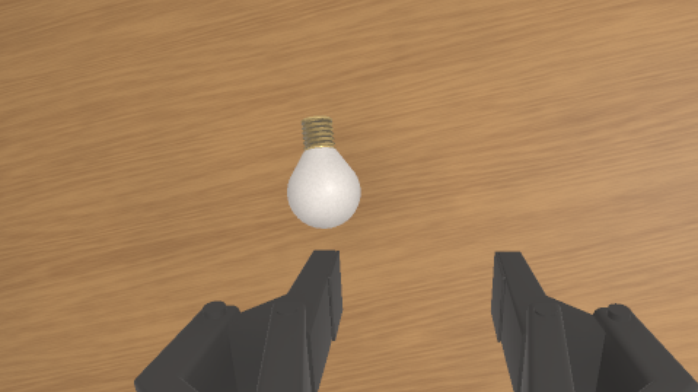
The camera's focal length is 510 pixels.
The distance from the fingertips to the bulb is 5.7 centimetres.
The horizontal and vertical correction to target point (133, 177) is 11.9 centimetres left and 0.3 centimetres up.
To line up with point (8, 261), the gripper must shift left.
